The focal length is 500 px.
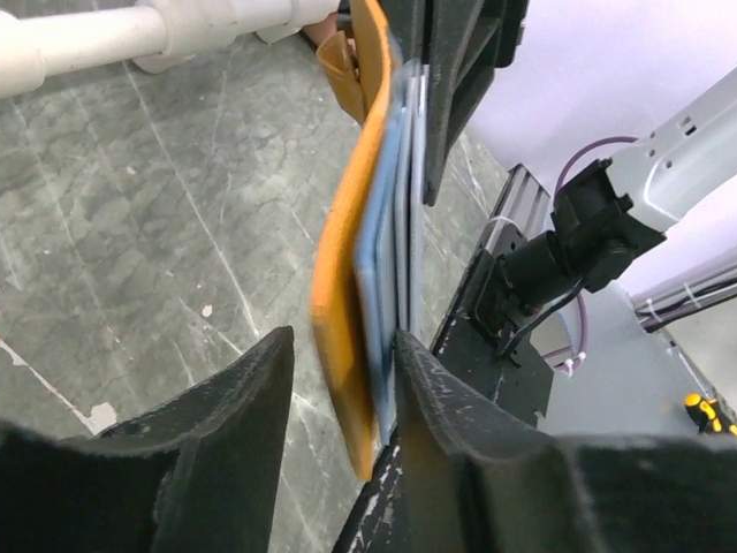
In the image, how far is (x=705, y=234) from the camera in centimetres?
70.3

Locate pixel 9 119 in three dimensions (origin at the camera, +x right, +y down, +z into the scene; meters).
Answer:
(-0.186, -0.081, 0.254)

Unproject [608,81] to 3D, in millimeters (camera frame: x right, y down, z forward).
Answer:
(308, -250, 637)

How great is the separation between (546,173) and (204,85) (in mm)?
535

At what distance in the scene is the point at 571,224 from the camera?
43.2cm

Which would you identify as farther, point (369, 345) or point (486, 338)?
point (486, 338)

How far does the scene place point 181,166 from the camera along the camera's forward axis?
1.030 ft

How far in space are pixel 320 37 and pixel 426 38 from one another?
366mm

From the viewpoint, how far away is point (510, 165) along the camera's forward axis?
2.457 ft

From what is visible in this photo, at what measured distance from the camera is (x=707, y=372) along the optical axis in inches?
38.31

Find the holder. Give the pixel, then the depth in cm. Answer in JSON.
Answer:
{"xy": [340, 300], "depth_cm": 9.9}

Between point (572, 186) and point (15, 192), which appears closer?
point (15, 192)

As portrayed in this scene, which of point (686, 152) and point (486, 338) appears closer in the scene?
point (686, 152)

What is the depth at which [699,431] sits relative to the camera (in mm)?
675

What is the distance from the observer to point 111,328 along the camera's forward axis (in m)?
0.236

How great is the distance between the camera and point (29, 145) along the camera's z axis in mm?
253

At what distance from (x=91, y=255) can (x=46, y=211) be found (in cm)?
3.0

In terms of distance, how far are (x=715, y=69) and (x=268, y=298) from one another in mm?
606
